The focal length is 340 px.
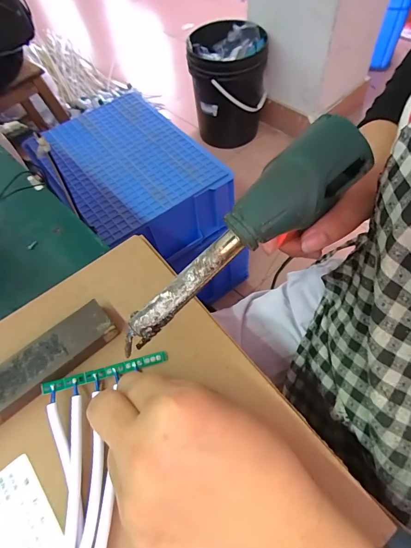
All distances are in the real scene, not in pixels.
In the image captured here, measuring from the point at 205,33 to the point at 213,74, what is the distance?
0.924 ft

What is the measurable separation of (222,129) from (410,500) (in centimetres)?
163.3

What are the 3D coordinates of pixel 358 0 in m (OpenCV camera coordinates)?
(0.557, -0.996, 1.251)

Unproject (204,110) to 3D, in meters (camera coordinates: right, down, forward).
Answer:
(-0.003, -0.733, 1.539)

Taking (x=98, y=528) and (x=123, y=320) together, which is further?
(x=123, y=320)

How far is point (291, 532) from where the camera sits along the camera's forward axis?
0.137 meters

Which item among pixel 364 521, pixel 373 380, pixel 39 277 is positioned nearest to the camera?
pixel 364 521

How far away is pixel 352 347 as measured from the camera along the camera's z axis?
0.897 ft

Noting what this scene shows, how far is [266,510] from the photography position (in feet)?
0.460

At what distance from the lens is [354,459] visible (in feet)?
0.966

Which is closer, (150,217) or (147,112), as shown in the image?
(150,217)

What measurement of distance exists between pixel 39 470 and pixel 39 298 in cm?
12.0

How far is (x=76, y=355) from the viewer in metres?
0.227

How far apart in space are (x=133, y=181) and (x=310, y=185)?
27.04 inches

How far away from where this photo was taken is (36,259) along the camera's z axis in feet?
0.976

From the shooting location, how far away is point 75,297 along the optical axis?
268 millimetres

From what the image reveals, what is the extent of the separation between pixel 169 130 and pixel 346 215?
78.3 centimetres

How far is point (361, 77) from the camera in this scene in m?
1.674

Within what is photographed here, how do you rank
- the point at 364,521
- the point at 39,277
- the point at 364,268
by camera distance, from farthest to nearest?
the point at 39,277, the point at 364,268, the point at 364,521

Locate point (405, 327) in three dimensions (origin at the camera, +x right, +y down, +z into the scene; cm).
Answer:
(11.4, 3.0, 19.6)

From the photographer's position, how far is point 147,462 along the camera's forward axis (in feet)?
0.448

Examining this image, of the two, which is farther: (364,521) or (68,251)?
(68,251)

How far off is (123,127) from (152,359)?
85.9cm
